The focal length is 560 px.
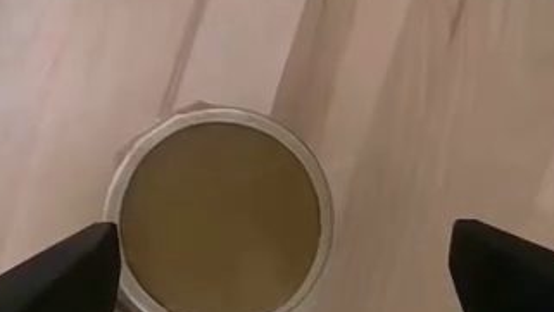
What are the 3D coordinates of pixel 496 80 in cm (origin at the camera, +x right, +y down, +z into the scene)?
(10.3, -3.6, 27.4)

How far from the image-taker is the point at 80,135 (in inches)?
9.15

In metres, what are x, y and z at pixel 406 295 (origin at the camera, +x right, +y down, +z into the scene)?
(0.061, 0.067, 0.274)

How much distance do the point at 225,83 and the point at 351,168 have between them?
0.070m

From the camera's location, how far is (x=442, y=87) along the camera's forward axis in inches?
10.55

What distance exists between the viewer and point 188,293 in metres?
0.139

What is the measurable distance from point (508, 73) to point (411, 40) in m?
0.051

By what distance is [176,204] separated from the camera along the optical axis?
0.137 metres

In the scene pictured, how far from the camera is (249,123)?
0.139 m

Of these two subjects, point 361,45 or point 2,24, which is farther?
point 361,45

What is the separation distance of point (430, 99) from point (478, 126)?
1.10 inches

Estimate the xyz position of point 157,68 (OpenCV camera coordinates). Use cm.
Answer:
(-5.2, -3.8, 23.8)

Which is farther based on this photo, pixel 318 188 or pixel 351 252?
pixel 351 252

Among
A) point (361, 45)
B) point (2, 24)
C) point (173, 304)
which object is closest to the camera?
point (173, 304)

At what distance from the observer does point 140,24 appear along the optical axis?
23.4 centimetres

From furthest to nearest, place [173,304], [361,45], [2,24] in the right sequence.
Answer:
[361,45] → [2,24] → [173,304]

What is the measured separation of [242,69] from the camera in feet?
0.807

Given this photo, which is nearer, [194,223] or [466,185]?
[194,223]

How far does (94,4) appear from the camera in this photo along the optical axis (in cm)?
22.9

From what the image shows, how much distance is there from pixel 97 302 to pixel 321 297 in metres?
0.183

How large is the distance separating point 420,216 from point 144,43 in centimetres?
15.0

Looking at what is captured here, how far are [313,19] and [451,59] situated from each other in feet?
0.225

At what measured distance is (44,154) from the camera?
0.230 metres
